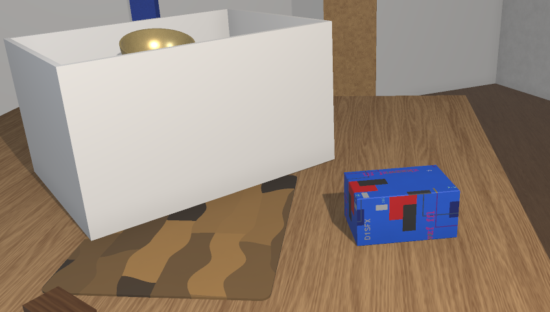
Prompt: Which is nearer to the camera, would you say: the box at (401, 205) or the spot at pixel (17, 216)?
A) the spot at pixel (17, 216)
B) the box at (401, 205)
Response: B)

Prompt: What's the distance from my viewpoint to the spot at pixel (462, 193)?
A) 181.8 cm
B) 118.0 cm
C) 76.5 cm
D) 49.7 cm
Response: C)

Prompt: the depth at the spot at pixel (251, 31)?
A) 99.5 cm
B) 24.5 cm
C) 12.1 cm
D) 49.3 cm
Response: A)

Prompt: Is the gap between the camera and the spot at pixel (338, 128) smaller than 200 cm?
A) Yes
B) No
Response: A)

Prompt: Camera distance of the spot at pixel (317, 160)?
A) 88.1 cm
B) 193.6 cm
Response: A)

Prompt: Along the viewing direction, how far away is the spot at pixel (322, 294)?
A) 111.1 cm
B) 56.9 cm
Response: B)

Prompt: dist the box at (401, 205) to the spot at pixel (242, 136)?
A) 25.6 cm
B) 12.3 cm
Response: A)

